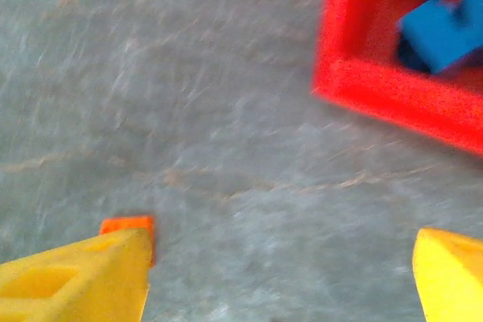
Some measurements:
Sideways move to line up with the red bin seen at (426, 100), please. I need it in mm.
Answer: 68 mm right
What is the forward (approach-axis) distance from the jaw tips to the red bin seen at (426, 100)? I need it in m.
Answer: roughly 0.088 m
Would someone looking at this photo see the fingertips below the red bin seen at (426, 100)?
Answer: yes
